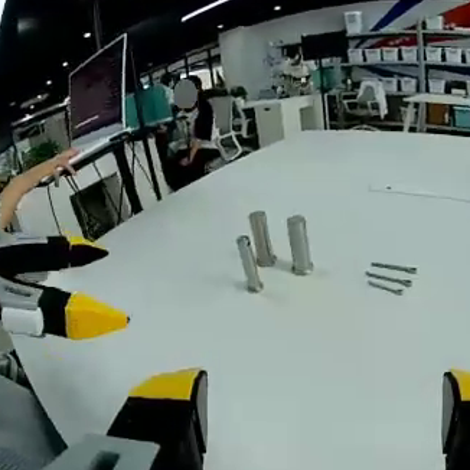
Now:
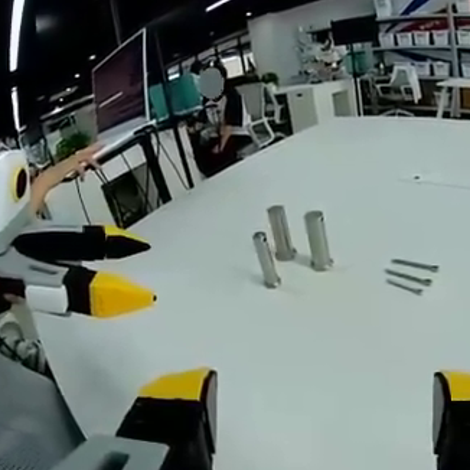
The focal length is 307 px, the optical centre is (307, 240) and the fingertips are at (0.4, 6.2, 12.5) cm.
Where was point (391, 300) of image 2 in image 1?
[372, 303]
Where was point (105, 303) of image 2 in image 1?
[81, 325]
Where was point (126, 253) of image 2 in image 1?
[86, 260]
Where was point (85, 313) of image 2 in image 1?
[61, 335]
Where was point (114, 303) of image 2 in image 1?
[89, 325]
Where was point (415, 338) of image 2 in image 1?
[398, 339]
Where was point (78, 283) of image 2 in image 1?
[53, 305]
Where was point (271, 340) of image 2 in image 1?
[257, 345]
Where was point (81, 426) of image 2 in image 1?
[63, 436]
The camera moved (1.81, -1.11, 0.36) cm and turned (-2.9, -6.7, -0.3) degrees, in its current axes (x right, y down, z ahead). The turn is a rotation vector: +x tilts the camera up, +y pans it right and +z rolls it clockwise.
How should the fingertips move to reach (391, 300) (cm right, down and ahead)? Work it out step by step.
Same point in image 1: (372, 303)
Lens distortion: small
Without the rotation = (372, 303) rotated by (2.9, 6.7, 0.3) degrees = (410, 289)
Parallax in x = 410 − 391 = 19 px
Pixels from centre = 410 − 307 = 103 px
Depth = (focal length × move right − pixels from centre × move ahead) ÷ parallax = (307 × 1.81 − 103 × 0.36) ÷ 19 = (555.67 − 37.08) ÷ 19 = 518.59 ÷ 19 = 27.3 cm
Right of the camera ≈ 7.7 cm
Down from the camera ≈ 5.6 cm
From the fingertips = (right, down, depth) − fingertips = (7.7, 5.6, 27.3) − (0.4, 6.2, 12.5) = (7.3, -0.6, 14.8) cm
Between the fingers? no
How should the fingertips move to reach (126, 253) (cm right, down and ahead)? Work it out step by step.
Same point in image 1: (86, 260)
Lens distortion: too large to triangulate
Estimated depth ≈ 23.7 cm
Right of the camera ≈ -16.1 cm
Down from the camera ≈ 1.1 cm
From the fingertips = (right, down, depth) − fingertips = (-16.1, 1.1, 23.7) − (0.4, 6.2, 12.5) = (-16.5, -5.1, 11.2) cm
Between the fingers? no
